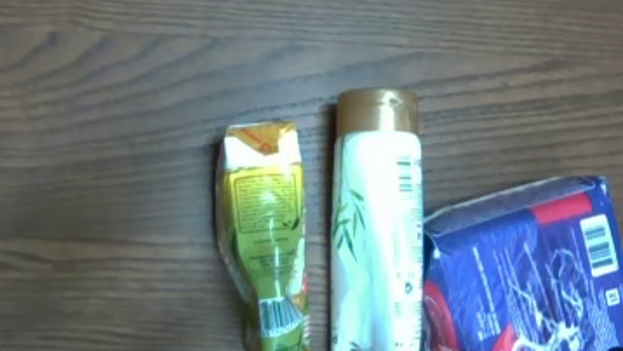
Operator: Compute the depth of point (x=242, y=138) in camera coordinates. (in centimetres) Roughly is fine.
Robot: 29 centimeters.
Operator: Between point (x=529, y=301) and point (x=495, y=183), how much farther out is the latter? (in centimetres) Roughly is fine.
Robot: 7 centimeters.
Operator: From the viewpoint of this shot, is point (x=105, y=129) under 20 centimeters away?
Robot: No.
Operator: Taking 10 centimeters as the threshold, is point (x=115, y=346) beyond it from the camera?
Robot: Yes.
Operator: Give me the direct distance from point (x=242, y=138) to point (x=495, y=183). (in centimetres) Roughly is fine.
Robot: 18 centimeters.
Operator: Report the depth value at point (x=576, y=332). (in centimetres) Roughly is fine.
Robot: 32 centimeters.
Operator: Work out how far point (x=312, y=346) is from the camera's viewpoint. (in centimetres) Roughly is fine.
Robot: 35 centimeters.
